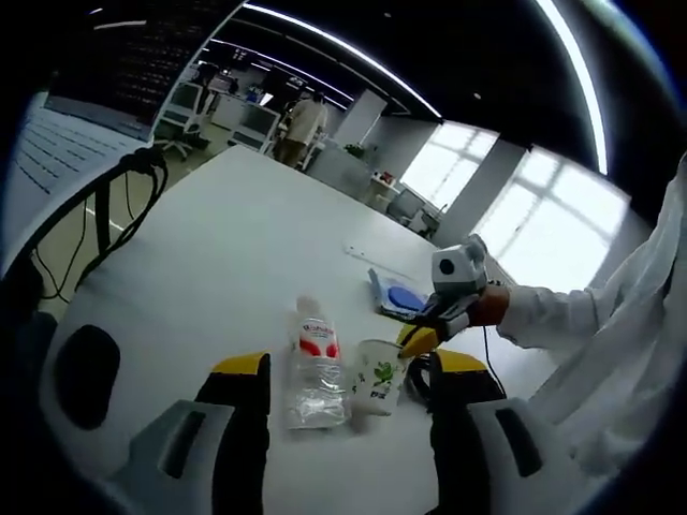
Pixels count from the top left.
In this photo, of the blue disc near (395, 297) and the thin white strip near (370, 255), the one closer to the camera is the blue disc.
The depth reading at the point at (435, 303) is 30 centimetres.
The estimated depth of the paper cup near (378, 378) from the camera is 22 centimetres.
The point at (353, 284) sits 48 centimetres from the camera.
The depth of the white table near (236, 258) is 33 centimetres.
